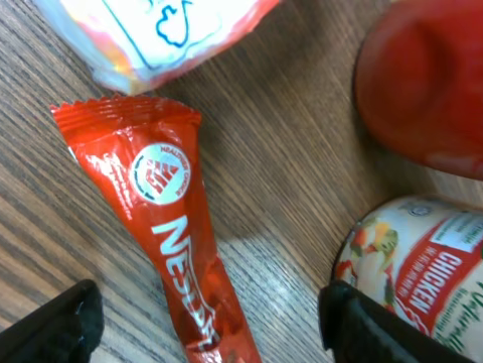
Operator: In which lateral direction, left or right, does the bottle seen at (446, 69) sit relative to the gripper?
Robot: I'm going with right.
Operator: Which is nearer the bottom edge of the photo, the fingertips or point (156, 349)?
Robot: Point (156, 349) is closer to the bottom edge than the fingertips.
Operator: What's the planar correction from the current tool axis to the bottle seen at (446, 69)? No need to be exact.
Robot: It's 0.06 m to the right and 0.06 m up.
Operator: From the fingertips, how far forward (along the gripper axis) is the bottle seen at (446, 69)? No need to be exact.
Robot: Roughly 0.01 m.
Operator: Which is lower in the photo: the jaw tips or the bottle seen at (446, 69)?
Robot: In the photo, the jaw tips appear lower than the bottle seen at (446, 69).
